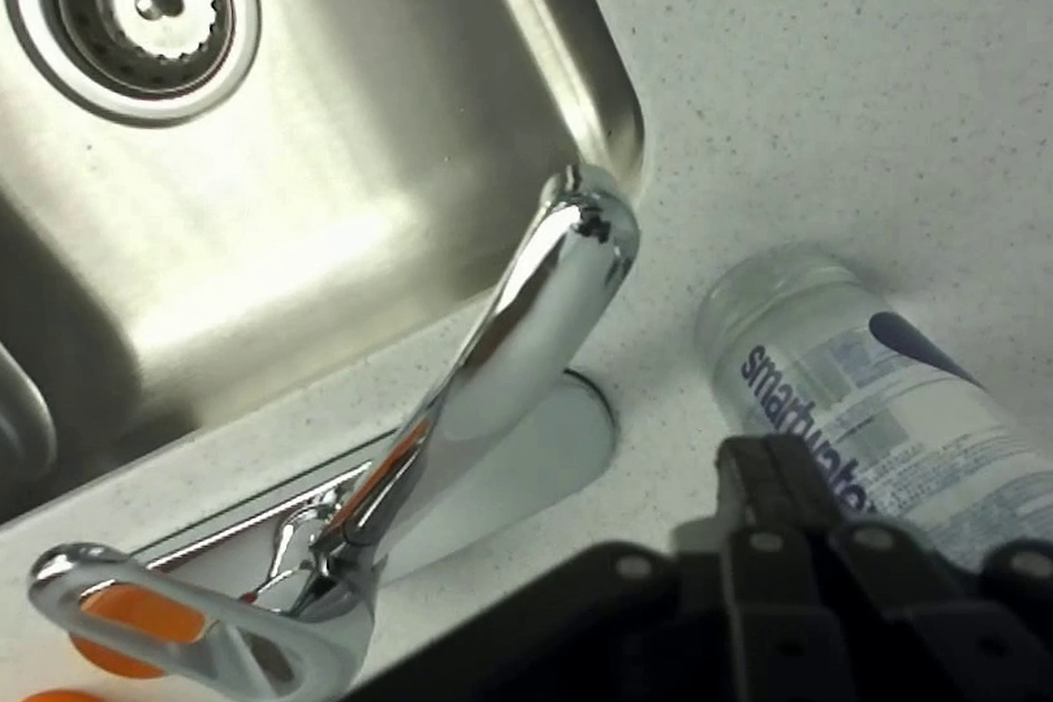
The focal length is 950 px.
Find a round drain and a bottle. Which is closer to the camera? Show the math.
Round drain: at (137, 8), depth ≈ 48.4 cm
Bottle: at (831, 373), depth ≈ 30.7 cm
Depths: 30.7 < 48.4
Closer to the camera: bottle
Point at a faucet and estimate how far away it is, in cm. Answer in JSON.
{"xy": [275, 653], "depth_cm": 31.3}
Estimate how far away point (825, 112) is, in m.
0.365
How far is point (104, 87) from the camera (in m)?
0.488
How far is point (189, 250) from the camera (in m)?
0.519
